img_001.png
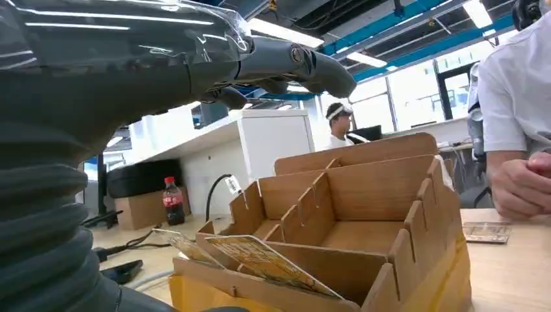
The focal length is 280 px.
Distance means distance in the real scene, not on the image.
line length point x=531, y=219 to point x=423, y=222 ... 30.2cm
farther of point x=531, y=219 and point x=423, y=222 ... point x=531, y=219
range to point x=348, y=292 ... 15.3cm
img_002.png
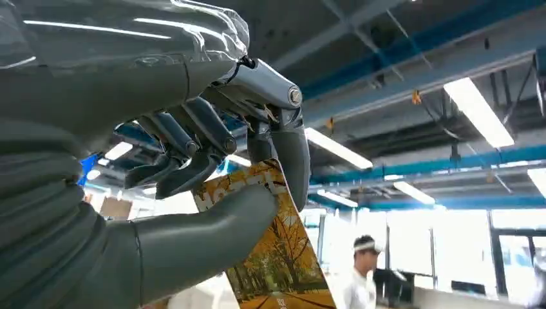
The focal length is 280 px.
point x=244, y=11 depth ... 235.4cm
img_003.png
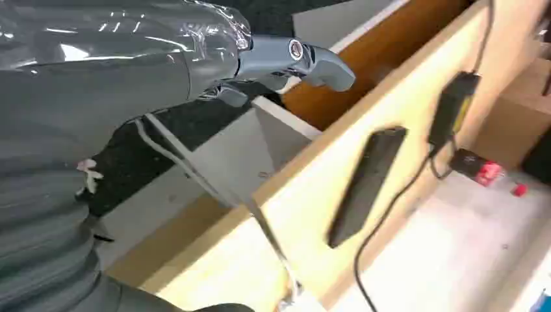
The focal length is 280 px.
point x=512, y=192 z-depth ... 73.1cm
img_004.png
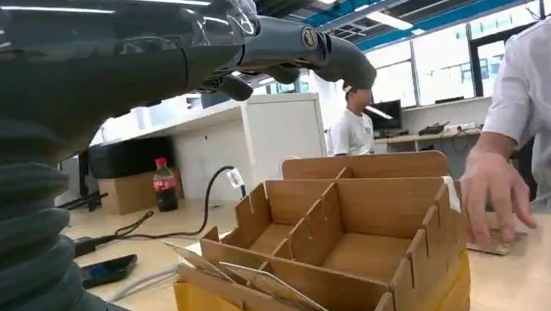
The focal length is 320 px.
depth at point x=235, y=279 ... 23.2cm
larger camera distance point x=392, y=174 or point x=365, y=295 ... point x=392, y=174
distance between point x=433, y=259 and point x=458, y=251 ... 5.3cm
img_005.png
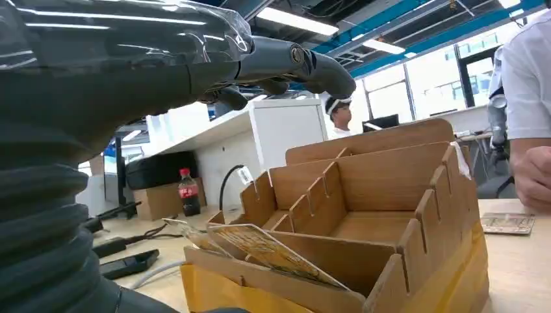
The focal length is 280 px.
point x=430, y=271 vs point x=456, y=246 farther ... point x=456, y=246
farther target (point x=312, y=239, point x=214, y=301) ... point x=214, y=301
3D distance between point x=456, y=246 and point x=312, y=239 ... 8.8cm
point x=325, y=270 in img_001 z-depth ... 16.2cm
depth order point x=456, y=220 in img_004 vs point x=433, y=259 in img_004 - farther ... point x=456, y=220 in img_004
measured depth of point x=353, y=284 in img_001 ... 15.0cm
